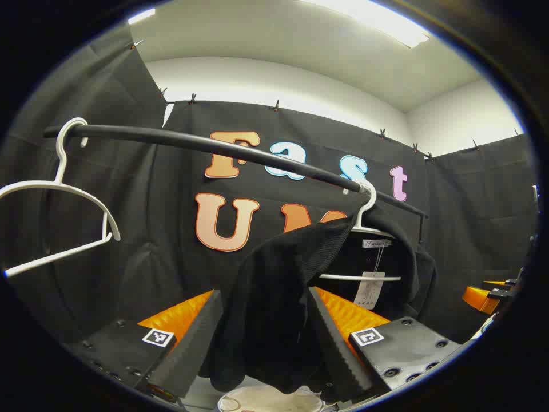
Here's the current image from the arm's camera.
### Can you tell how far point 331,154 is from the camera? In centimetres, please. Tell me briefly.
Close to 103.2 cm.

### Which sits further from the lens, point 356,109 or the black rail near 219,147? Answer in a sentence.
My answer is point 356,109.

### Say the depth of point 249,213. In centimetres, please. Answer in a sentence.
Its depth is about 91.6 cm.

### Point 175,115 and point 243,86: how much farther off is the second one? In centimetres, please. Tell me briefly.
Estimated 21.0 cm.

